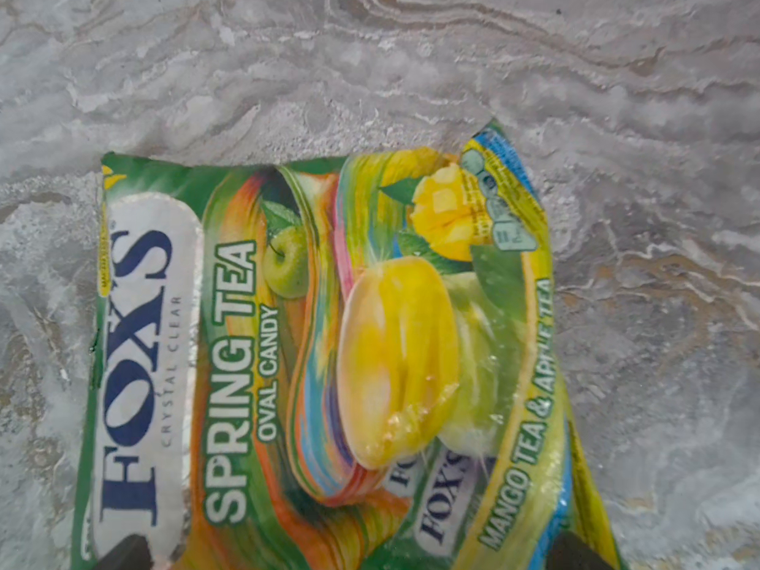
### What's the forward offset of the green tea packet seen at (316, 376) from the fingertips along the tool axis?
~2.7 cm.

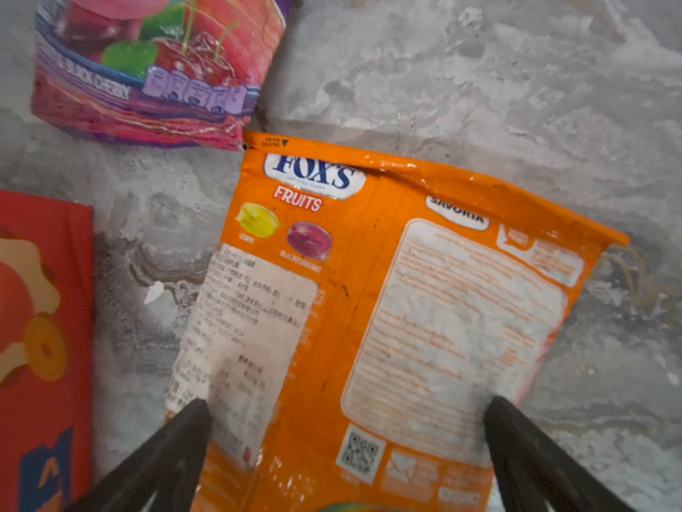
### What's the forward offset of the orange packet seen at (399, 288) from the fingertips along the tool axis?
~1.4 cm.

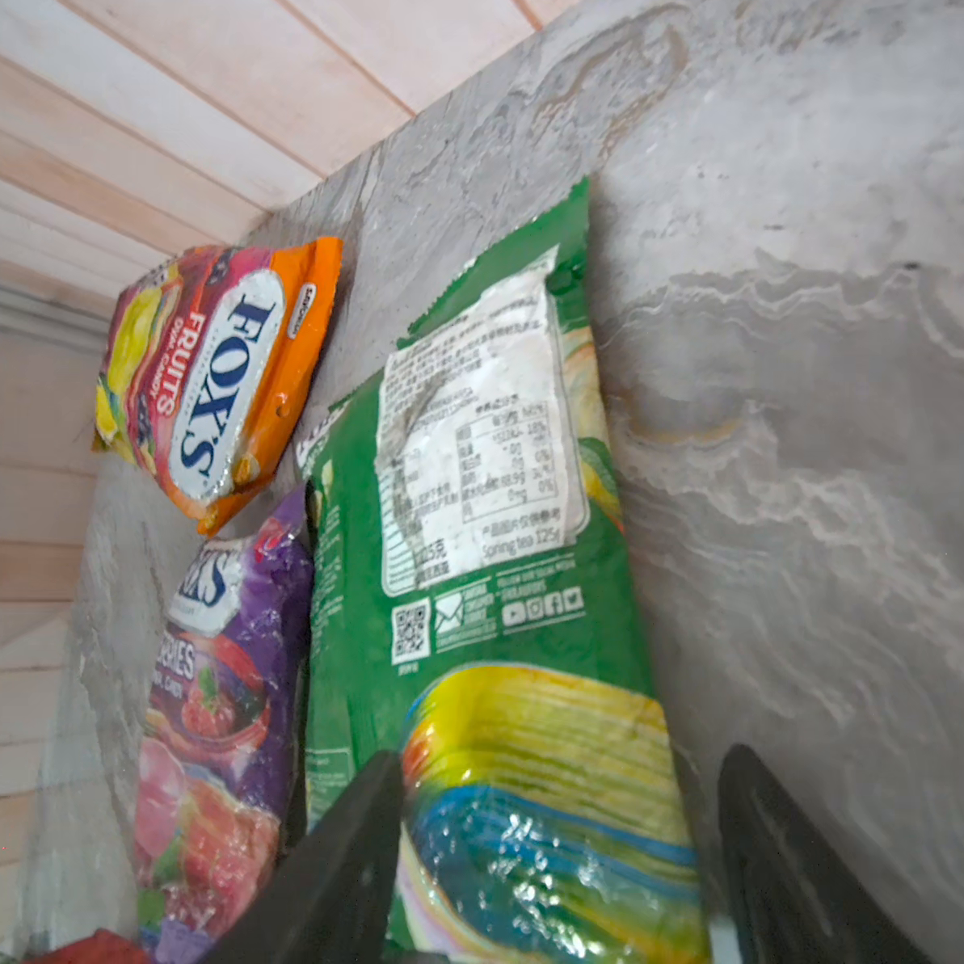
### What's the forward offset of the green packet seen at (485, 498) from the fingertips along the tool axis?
~4.0 cm.

